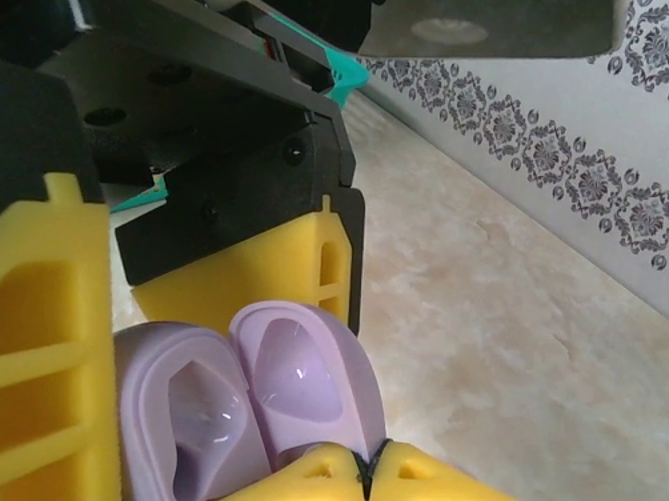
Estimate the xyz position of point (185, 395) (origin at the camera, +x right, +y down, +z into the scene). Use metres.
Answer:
(-0.023, 0.022, 0.080)

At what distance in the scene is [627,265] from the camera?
0.485 metres

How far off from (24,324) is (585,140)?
520 mm

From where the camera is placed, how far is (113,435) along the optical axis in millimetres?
66

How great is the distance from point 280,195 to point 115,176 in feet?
0.105

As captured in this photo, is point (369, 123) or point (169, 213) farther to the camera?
point (369, 123)

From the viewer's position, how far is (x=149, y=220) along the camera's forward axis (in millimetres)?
135

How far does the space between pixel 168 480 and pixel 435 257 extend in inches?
17.66

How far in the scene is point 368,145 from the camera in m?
0.652

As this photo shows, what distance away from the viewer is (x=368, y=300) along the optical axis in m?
0.453

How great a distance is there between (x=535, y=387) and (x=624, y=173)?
0.217 m

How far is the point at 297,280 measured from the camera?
11.1cm

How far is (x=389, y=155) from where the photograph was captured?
639 mm

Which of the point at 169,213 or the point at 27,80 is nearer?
the point at 27,80

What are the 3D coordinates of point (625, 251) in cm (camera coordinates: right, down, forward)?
(27.7, 0.0, 48.1)

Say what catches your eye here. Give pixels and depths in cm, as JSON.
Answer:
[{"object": "case", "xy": [248, 379], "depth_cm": 8.9}]

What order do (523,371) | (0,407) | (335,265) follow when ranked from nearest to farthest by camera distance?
(0,407), (335,265), (523,371)

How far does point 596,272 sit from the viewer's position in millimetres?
503
